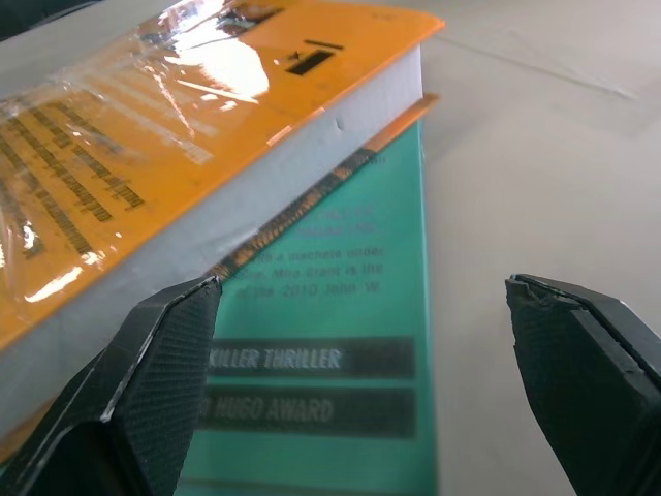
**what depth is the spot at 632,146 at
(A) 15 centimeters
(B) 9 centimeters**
A

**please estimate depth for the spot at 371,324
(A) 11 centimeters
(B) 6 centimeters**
A

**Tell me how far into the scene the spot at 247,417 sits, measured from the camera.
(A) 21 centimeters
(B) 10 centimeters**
B

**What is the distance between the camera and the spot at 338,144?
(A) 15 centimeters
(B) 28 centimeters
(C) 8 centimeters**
A

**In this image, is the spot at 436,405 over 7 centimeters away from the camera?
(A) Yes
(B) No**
A

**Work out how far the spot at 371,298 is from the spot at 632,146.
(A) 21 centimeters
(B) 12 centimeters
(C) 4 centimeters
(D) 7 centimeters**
B

